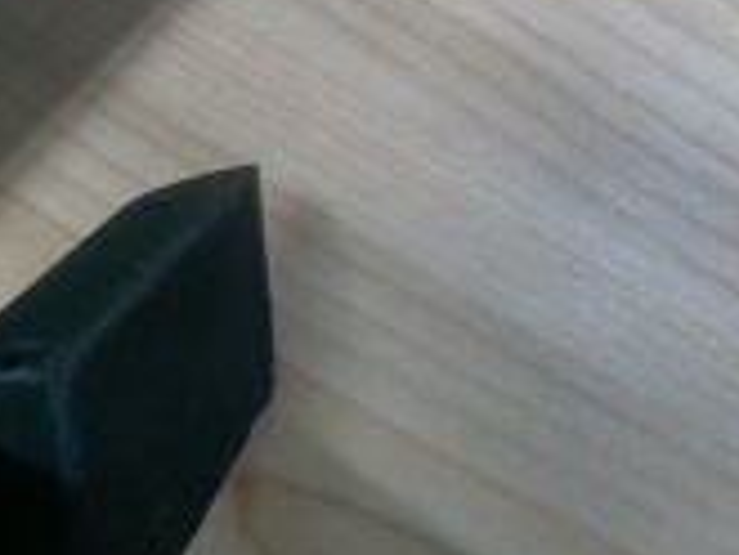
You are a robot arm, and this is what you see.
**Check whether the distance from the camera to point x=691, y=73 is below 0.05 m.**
Nope

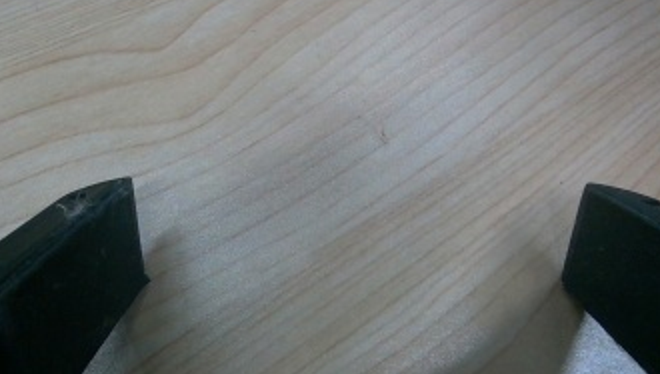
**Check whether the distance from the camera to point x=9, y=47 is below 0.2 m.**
Yep

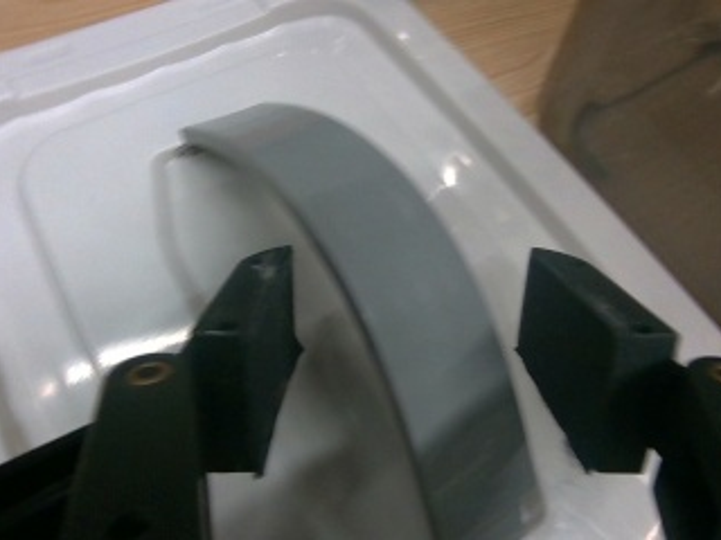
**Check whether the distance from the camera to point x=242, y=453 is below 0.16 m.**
Yep

